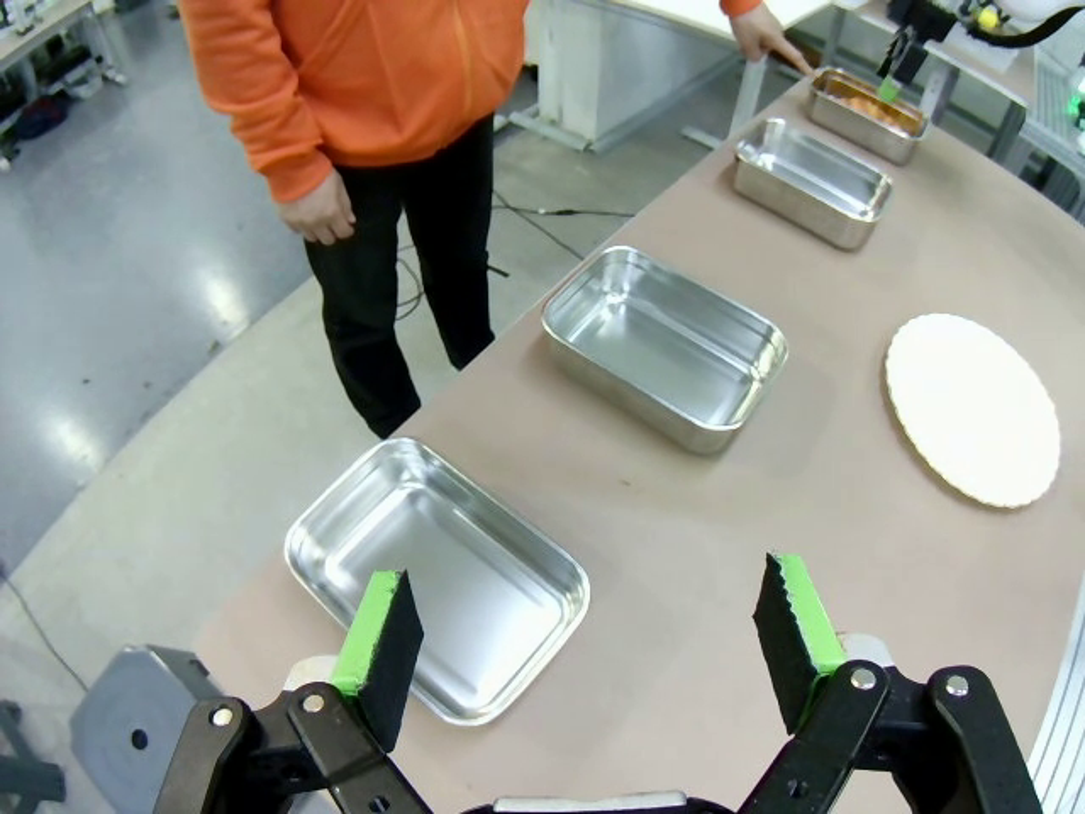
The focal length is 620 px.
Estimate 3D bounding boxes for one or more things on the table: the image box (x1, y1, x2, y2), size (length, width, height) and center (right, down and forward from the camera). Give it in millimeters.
1. rectangular metal tray: [285, 439, 590, 726]; [184, 133, 47]; [-73, 117, 401] mm
2. rectangular metal tray: [542, 248, 787, 453]; [188, 137, 49]; [97, -48, 507] mm

